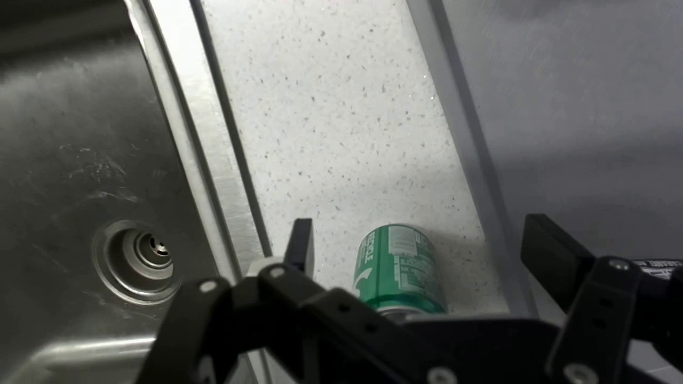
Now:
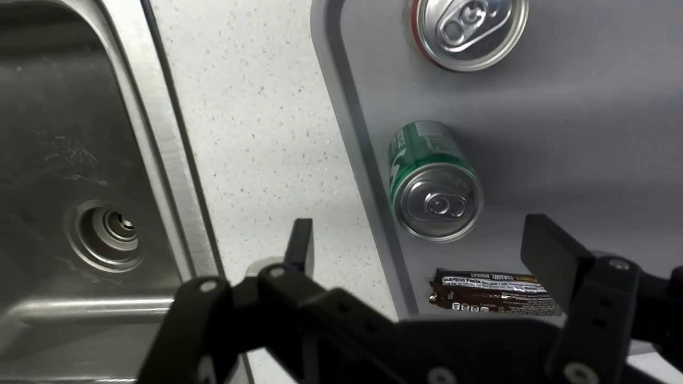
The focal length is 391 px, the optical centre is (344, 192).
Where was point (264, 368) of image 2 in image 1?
out of view
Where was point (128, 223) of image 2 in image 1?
[161, 248]
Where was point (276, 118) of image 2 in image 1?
[342, 73]
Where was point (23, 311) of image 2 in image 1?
[47, 357]
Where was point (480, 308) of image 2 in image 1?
hidden
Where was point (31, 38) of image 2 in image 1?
[50, 35]
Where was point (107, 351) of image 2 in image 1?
out of view
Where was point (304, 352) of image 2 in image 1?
on the gripper
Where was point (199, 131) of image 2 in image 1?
[246, 102]
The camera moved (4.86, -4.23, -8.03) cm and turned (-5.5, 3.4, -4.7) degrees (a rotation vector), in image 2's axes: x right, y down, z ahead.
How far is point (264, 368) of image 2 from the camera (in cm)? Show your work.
Same point in image 1: out of view, so can't triangulate
Depth by eye ≈ 45.5 cm
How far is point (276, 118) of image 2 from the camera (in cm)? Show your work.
Same point in image 1: (342, 73)
Lens distortion: small
Without the rotation = (342, 73) rotated by (5.5, -3.4, 4.7) degrees = (330, 30)
Shift in y = 30 − 118 = -88 px
Pixels from centre = 30 − 192 = -162 px
Depth = (focal length × move down − pixels from centre × move ahead) / shift = (391 × (-4.23) − (-162) × (-8.03)) / (-88) = (-1653.93 − 1300.86) / (-88) = -2954.79 / (-88) = 33.6 cm
